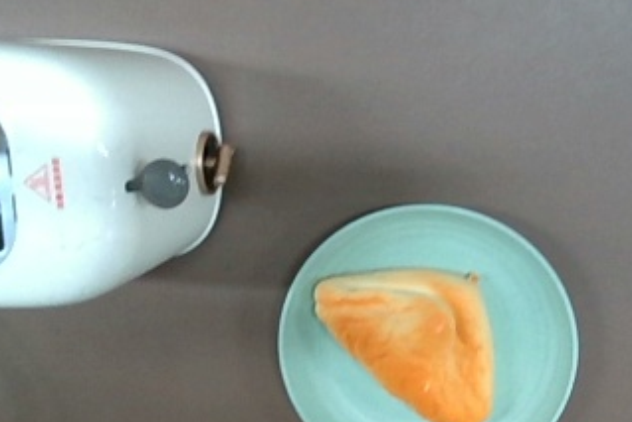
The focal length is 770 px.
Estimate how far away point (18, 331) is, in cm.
55.6
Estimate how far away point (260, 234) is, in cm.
52.1
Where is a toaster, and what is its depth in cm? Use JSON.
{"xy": [4, 175], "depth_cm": 35.9}
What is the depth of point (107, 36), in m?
0.49
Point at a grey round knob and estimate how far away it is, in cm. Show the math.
Position in the image: (163, 185)
Endpoints: (141, 169), (186, 195)
Apparent span = sqrt((186 - 141)^2 + (195 - 169)^2) = 52 px
Real span: about 2.4 cm
Distance from the camera = focal length * real span / apparent span = 770 * 2.4 / 52 = 35.5 cm
